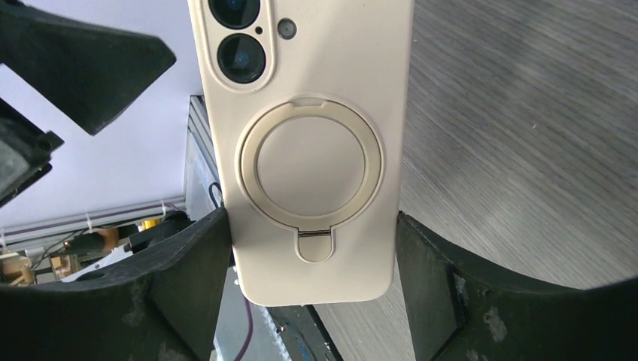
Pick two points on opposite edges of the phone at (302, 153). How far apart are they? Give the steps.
Physical size ~ 7.2 cm
Endpoints: (216, 153), (401, 153)
Size in the image = 401 - 216 = 185 px
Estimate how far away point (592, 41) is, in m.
0.140
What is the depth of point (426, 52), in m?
0.205
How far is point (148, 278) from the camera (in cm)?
7.4
